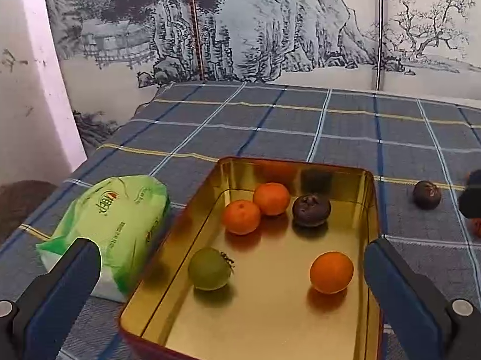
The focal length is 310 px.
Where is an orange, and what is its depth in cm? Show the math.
Position in the image: (271, 198)
Edges: (262, 184), (283, 213)
Apparent size = √((283 - 262)² + (213 - 184)²) = 36 px
Actual size ≈ 3.9 cm
Depth = focal length · actual size / apparent size = 310 · 3.9 / 36 = 33.6 cm
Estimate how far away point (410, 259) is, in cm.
26.2
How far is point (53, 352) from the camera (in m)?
0.063
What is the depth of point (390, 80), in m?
0.778
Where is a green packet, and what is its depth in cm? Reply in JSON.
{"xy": [119, 214], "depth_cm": 27.3}
